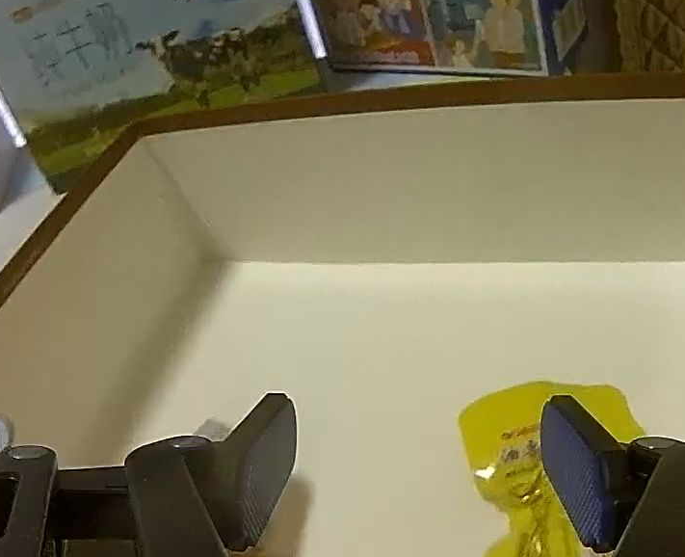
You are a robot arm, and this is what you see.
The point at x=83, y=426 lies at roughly 380 mm from the camera.
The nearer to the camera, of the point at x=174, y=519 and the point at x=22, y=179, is the point at x=174, y=519.
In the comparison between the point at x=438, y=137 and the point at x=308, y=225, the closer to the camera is the point at x=438, y=137.
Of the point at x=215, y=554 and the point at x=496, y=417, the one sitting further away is the point at x=496, y=417.
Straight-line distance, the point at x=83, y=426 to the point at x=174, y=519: 331 mm.
